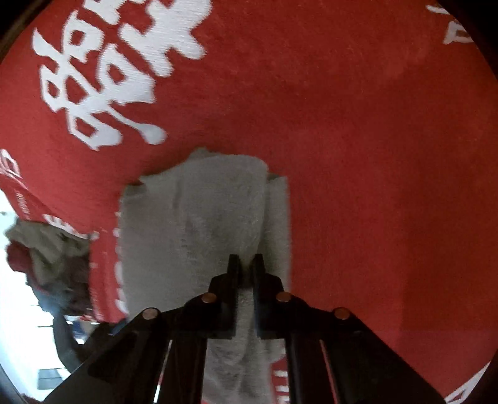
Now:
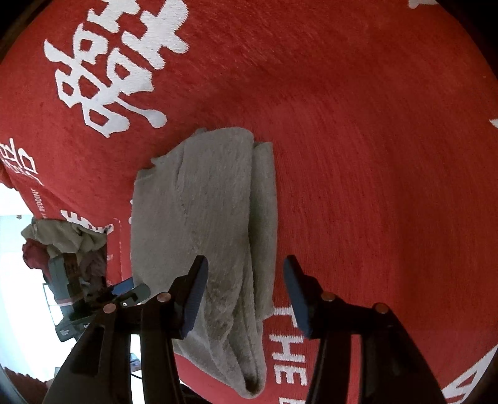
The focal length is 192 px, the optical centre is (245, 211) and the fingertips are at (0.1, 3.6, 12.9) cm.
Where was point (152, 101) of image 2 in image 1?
[151, 115]
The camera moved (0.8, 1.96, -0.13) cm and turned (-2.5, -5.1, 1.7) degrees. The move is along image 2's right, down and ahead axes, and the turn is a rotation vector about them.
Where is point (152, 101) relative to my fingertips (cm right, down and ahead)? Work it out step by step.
Match in image 1: (151, 115)
Lens distortion: too large to triangulate
Estimated depth ≈ 14.4 cm
Right of the camera ≈ -8.8 cm
Down from the camera ≈ -10.4 cm
From the fingertips = (right, down, depth) - fingertips = (-8.8, -10.4, 14.4) - (0.1, 3.6, 12.9) = (-8.9, -14.0, 1.5) cm
If I closed now, would that point be between the fingertips? no
